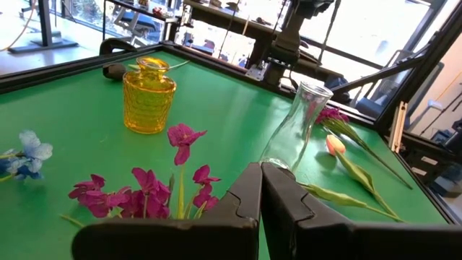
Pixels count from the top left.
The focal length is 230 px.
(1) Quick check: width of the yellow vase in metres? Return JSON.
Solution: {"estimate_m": 0.068}
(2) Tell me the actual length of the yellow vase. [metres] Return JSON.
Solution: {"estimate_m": 0.111}
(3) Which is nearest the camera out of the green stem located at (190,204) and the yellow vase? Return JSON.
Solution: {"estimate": "green stem"}
